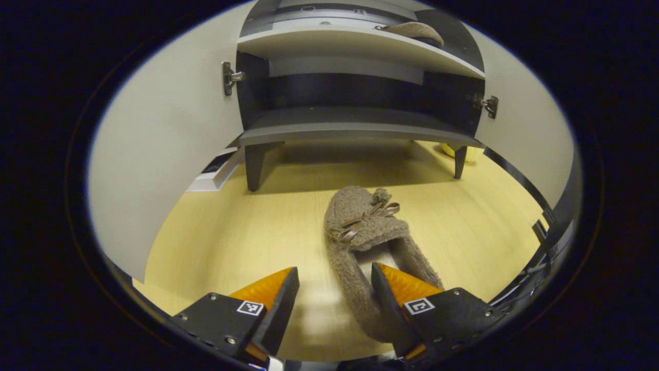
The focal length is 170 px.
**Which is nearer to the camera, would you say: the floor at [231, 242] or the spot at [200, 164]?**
Looks like the spot at [200, 164].

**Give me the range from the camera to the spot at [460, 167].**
The depth is 304mm.

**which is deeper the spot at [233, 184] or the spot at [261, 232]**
The spot at [233, 184] is farther.

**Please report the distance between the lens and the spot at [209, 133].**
It's roughly 145mm from the lens.

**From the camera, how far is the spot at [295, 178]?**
That's 329mm.

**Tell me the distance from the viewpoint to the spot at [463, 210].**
Somewhere near 245mm.

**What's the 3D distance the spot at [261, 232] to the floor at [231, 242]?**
The distance is about 55mm.

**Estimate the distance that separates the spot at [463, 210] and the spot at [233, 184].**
~486mm

